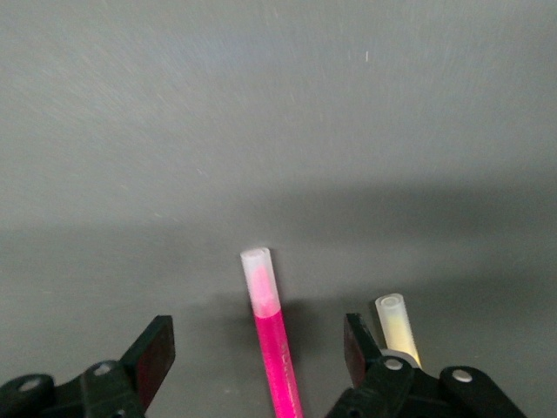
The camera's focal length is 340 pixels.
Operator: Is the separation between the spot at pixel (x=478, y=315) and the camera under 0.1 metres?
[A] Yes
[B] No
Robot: [B]
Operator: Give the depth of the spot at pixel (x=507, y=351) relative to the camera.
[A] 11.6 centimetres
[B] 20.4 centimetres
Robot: [B]
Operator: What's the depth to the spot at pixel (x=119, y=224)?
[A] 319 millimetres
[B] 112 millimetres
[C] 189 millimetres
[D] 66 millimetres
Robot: [C]
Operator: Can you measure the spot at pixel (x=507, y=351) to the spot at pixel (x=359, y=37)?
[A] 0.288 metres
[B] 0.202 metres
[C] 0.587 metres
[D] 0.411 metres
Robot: [B]
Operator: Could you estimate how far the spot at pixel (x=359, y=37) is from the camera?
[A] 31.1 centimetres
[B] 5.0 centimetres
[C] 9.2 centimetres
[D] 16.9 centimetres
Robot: [D]
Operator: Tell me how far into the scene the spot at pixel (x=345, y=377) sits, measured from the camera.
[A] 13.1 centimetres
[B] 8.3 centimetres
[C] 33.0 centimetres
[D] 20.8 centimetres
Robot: [D]
